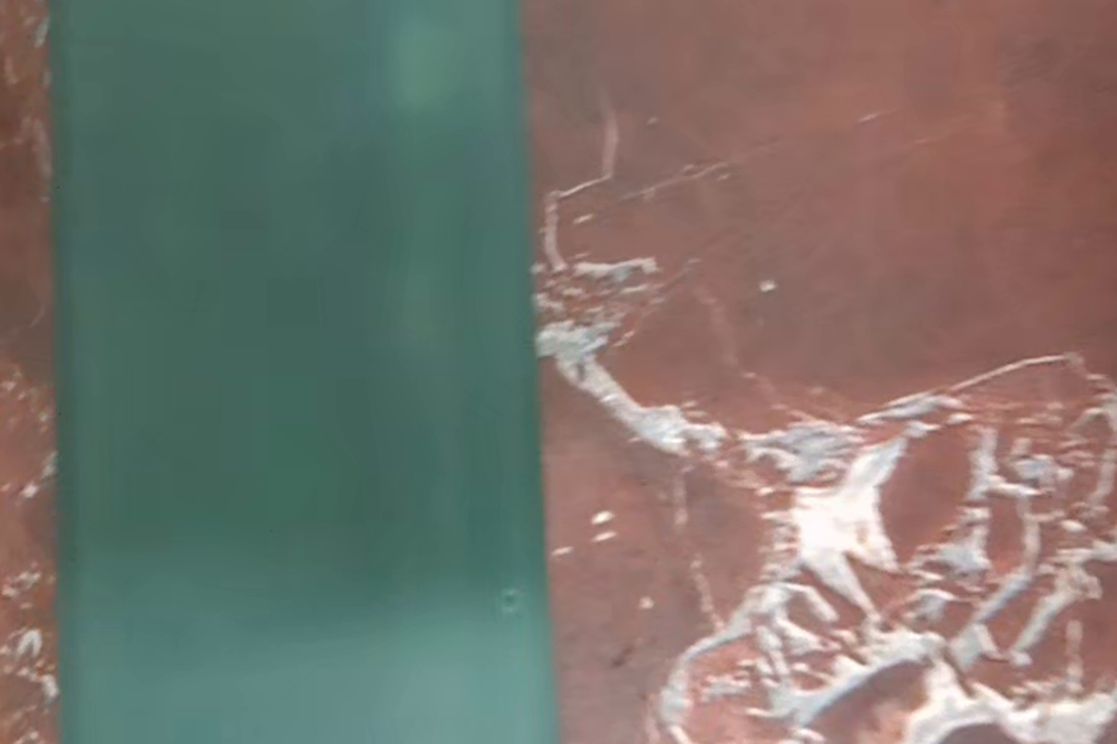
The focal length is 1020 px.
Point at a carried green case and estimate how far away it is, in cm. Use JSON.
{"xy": [309, 674], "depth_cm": 14.0}
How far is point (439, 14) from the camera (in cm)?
14.8
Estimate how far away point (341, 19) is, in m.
0.15
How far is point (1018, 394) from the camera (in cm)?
17.3
